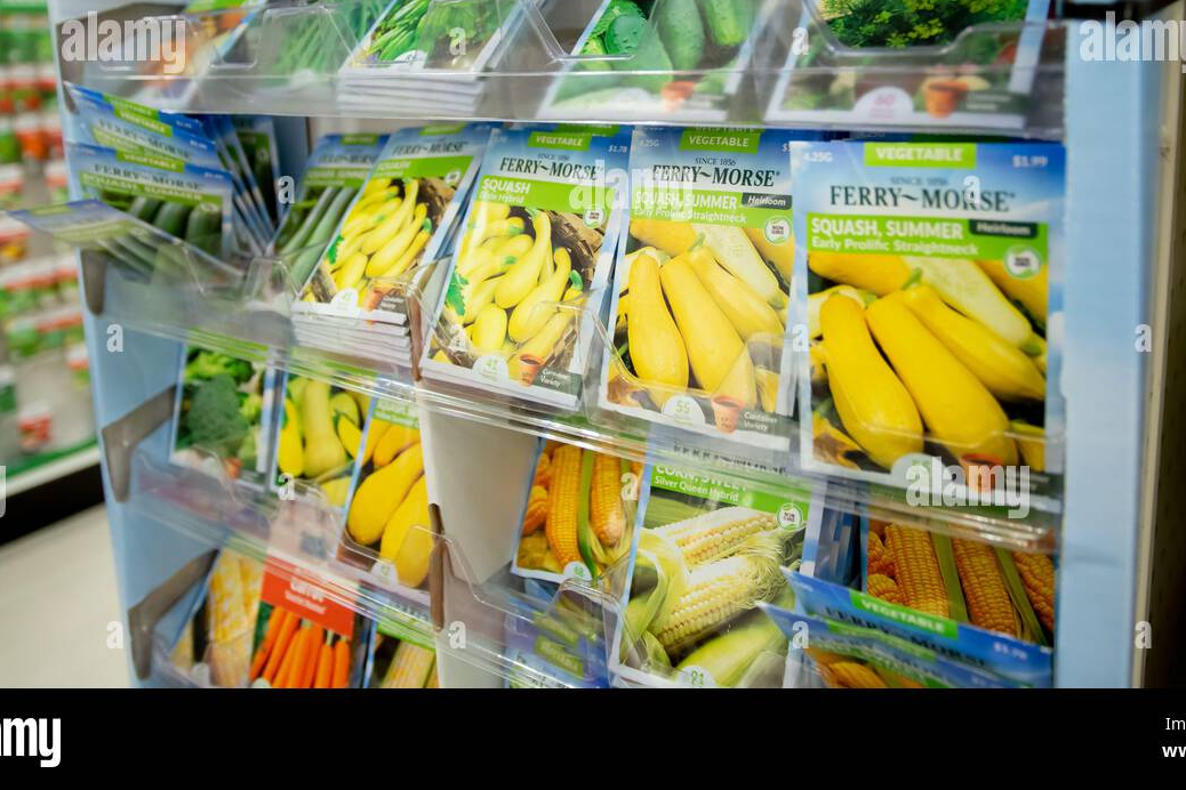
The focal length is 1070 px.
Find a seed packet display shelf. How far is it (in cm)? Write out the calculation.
Position in the image: (569, 87)
Opposite edges: (71, 57), (1059, 72)
Size in the image = √((1059 - 71)² + (72 - 57)²) = 988 px
True size ≈ 37.8 cm
Distance = focal length · true size / size in the image = 1070 · 37.8 / 988 = 40.9 cm
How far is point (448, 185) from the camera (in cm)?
50.3
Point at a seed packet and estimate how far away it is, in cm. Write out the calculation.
Position in the image: (932, 314)
Opposite edges: (914, 142), (947, 489)
Size in the image = √((947 - 914)² + (489 - 142)²) = 349 px
True size ≈ 11.2 cm
Distance = focal length · true size / size in the image = 1070 · 11.2 / 349 = 34.3 cm
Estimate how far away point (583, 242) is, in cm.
43.6
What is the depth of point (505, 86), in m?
0.424
